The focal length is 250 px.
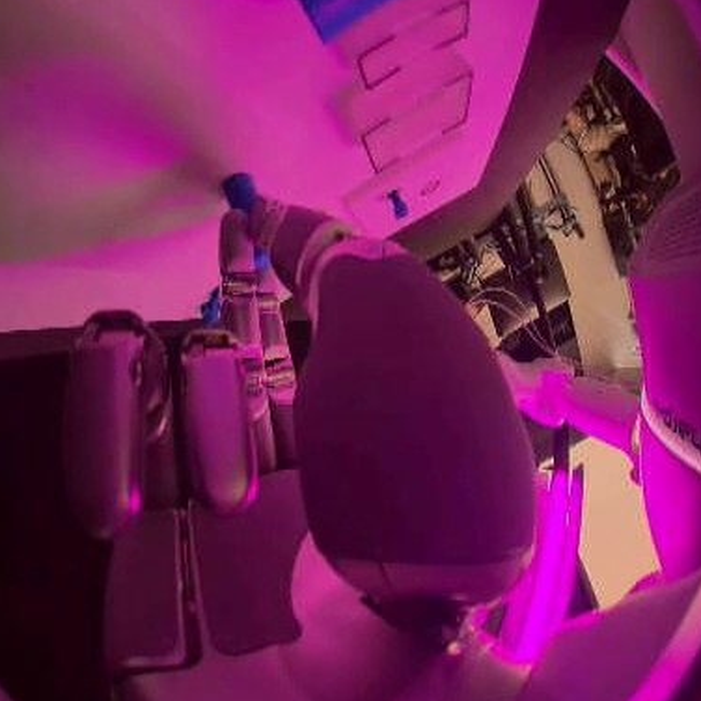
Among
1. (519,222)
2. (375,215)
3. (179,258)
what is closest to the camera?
(179,258)

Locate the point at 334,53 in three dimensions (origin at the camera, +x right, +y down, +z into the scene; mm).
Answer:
(-3, -101, 76)

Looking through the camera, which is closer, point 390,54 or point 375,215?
point 390,54

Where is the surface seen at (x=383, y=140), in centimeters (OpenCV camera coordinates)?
(2.0, -9.1, 11.8)

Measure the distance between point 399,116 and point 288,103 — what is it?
60 millimetres

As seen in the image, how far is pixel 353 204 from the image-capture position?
201mm

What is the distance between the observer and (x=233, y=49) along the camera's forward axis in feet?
0.18

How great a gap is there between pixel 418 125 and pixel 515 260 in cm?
66.8

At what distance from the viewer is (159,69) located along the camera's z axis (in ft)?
0.15

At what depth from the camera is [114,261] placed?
110 mm

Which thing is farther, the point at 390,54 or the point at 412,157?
the point at 412,157

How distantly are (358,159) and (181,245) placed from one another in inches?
5.27

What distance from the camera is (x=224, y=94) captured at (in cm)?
7.0

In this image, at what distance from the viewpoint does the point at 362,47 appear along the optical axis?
75mm

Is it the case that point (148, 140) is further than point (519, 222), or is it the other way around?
point (519, 222)

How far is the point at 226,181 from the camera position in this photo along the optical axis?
0.11m

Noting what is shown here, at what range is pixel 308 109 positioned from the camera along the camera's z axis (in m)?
0.10

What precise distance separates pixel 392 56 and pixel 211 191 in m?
0.11

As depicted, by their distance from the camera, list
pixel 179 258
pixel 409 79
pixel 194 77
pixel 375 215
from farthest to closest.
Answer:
pixel 375 215 > pixel 179 258 > pixel 409 79 > pixel 194 77

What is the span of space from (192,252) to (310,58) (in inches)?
5.39

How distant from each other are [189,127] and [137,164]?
0.093 ft

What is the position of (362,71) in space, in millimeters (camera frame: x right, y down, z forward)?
(8, -94, 80)

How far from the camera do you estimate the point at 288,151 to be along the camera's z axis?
119mm
